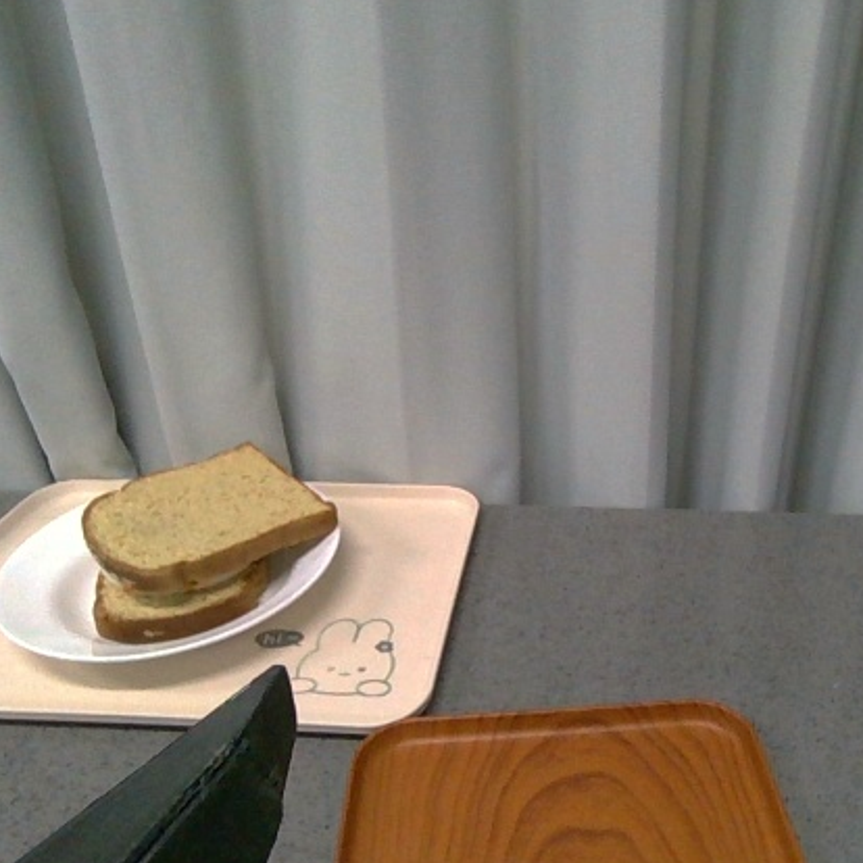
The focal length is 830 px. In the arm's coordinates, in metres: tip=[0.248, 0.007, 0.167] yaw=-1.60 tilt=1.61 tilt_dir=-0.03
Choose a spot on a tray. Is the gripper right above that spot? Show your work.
Tray: pixel (576, 849)
Where the gripper would land: below the picture
Error right in the picture ≈ -0.003 m
Error up in the picture ≈ 0.201 m
Picture right, in the arm's axes = (cos(yaw), sin(yaw)) = (cos(-1.60), sin(-1.60)) = (-0.029, -1.000)
Picture up, in the arm's axes = (-sin(yaw), cos(yaw)) = (1.000, -0.029)
Move = error right * picture right + error up * picture up = -0.003 * (-0.029, -1.000) + 0.201 * (1.000, -0.029) = (0.201, -0.003) m
Target = tip + move = (0.248, 0.007) + (0.201, -0.003) = (0.449, 0.004) m
Length of the move = sqrt(0.201^2 + (-0.003)^2) = 0.201 m
Lined up (within 0.02 m)? 0.201 >= 0.02, so no
